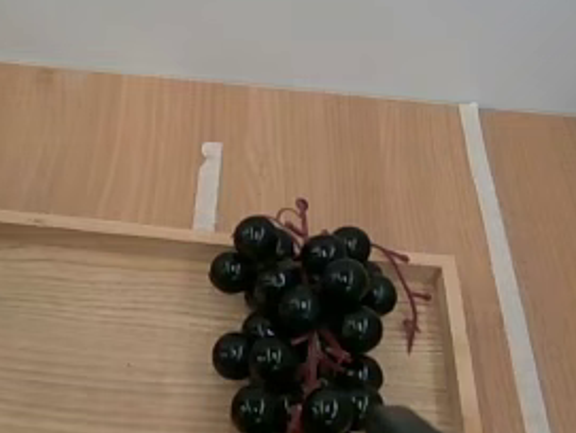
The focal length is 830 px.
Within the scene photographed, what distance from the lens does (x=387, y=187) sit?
1.603 feet

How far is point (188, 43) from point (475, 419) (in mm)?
285

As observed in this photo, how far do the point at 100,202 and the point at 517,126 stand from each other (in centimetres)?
27.1

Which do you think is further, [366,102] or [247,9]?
[366,102]

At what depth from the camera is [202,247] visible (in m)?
0.41

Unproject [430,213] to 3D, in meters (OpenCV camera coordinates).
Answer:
(0.081, -0.002, 0.479)

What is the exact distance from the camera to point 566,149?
20.94 inches

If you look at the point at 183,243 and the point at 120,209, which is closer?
the point at 183,243

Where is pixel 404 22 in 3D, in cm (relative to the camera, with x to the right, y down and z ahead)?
(6.9, -11.7, 50.0)

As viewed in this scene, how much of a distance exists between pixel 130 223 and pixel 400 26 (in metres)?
0.21

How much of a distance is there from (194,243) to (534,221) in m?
0.20

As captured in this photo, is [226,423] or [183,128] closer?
[226,423]

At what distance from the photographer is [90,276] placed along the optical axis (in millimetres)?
407

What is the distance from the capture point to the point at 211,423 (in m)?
0.36

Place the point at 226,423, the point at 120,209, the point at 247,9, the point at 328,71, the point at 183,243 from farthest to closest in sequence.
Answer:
the point at 328,71, the point at 247,9, the point at 120,209, the point at 183,243, the point at 226,423

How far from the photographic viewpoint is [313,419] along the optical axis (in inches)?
12.97

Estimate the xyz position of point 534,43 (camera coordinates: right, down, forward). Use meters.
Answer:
(0.149, -0.105, 0.511)

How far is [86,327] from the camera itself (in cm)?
38.7

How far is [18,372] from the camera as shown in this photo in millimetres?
366

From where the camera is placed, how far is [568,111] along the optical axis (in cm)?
55.3

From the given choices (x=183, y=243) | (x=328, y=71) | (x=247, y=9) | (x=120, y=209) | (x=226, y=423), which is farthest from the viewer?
(x=328, y=71)

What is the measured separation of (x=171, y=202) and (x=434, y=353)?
0.16 metres

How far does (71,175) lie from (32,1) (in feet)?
0.37
